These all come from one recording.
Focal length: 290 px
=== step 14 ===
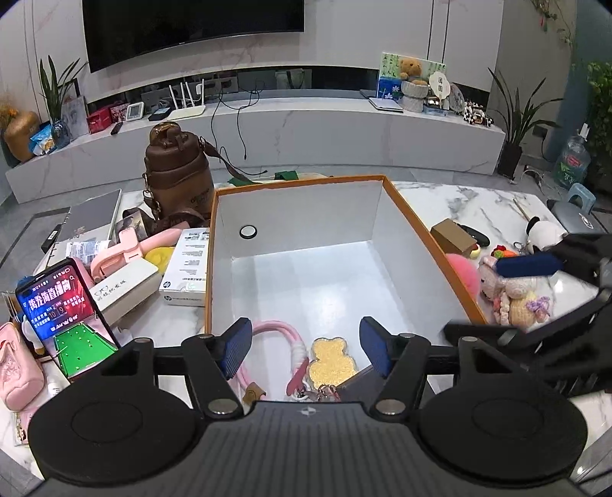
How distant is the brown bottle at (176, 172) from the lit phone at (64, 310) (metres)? About 0.265 meters.
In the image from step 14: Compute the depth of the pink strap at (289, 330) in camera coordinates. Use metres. About 0.307 meters.
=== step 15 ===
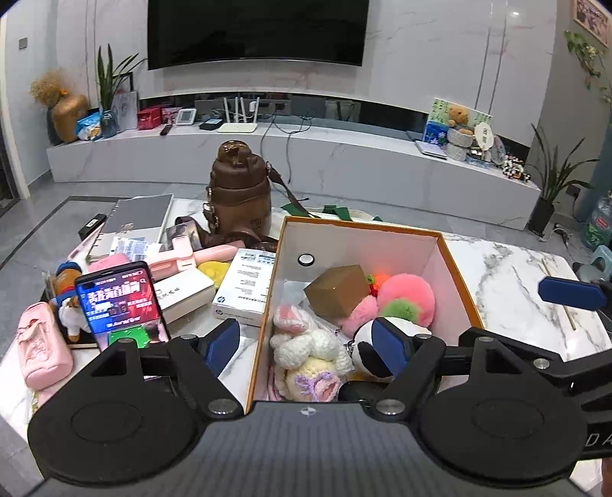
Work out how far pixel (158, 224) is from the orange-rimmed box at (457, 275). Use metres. About 0.512 meters.
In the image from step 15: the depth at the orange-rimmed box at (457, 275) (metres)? About 0.303 meters.
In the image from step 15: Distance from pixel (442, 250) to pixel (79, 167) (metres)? About 2.218 meters.
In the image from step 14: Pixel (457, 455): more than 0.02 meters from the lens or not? Yes.
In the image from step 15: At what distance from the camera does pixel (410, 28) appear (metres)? About 1.058 meters.
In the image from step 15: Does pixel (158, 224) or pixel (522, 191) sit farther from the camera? Pixel (522, 191).
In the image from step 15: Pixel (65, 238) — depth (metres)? About 1.102 meters.
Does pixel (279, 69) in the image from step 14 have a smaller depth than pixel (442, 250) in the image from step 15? No.
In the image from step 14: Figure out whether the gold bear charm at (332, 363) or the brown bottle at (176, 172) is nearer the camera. The gold bear charm.
